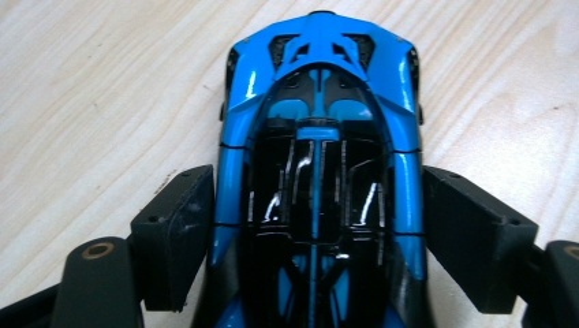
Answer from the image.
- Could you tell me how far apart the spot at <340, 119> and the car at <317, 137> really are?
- 9 mm.
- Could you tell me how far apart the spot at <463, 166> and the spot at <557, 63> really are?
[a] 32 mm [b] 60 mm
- [b]
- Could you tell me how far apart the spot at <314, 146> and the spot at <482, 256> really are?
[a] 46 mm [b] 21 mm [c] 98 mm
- [a]
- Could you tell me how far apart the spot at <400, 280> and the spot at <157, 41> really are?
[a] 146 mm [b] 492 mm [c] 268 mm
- [a]
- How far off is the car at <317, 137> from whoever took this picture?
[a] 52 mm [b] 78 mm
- [b]
